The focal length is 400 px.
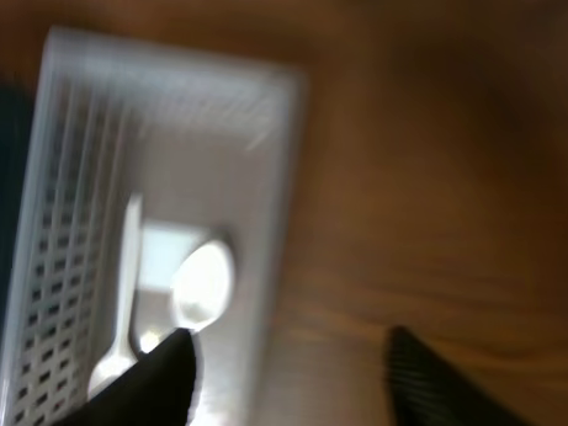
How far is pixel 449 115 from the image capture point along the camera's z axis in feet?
0.93

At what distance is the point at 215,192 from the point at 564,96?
261mm

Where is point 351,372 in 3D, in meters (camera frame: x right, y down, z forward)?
(0.049, 0.116, 0.290)

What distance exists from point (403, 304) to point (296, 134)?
0.475 feet

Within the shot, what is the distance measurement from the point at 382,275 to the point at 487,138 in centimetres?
12.4

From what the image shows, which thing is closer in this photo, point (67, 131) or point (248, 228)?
point (67, 131)

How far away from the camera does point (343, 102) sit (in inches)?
11.16

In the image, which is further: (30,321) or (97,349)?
(97,349)

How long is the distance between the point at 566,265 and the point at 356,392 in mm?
179

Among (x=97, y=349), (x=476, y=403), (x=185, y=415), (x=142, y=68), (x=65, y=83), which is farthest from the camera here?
(x=97, y=349)

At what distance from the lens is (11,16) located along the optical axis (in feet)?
0.92

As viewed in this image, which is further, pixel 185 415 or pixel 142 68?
pixel 142 68

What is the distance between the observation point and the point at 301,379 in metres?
0.29

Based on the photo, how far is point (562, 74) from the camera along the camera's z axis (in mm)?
284

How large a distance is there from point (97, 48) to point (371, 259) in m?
0.24

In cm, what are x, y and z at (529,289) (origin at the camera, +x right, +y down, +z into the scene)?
(17.9, 5.6, 29.0)

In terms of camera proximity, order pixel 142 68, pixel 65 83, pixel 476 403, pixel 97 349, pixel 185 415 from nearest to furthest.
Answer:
pixel 476 403 → pixel 185 415 → pixel 65 83 → pixel 142 68 → pixel 97 349

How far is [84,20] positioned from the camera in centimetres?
28.0

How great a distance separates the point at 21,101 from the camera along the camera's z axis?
28.0 cm

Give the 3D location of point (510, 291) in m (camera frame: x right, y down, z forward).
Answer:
(0.165, 0.057, 0.290)

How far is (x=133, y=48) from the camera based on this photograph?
0.921 feet

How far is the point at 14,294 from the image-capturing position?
20.2 cm

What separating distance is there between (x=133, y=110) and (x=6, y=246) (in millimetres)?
133
